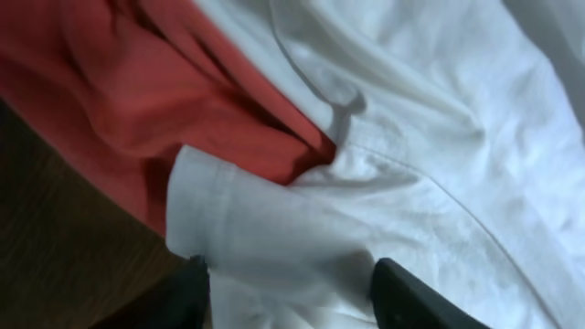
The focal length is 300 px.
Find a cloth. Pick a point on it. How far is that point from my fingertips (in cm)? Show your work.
Where the fingertips would meet: at (289, 272), depth ≈ 9.5 cm
Cloth: at (129, 82), depth ≈ 10.3 cm
Forward = object depth - fingertip depth = 10.3 - 9.5 = 0.8 cm
Right of the fingertips ≈ -5.6 cm
Down from the fingertips ≈ -6.3 cm
Straight-line distance = √(forward² + right² + down²) = √(0.8² + (-5.6)² + (-6.3)²) = 8.5 cm
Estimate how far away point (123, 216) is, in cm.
12.0
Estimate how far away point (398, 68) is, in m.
0.11
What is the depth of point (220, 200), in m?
0.11
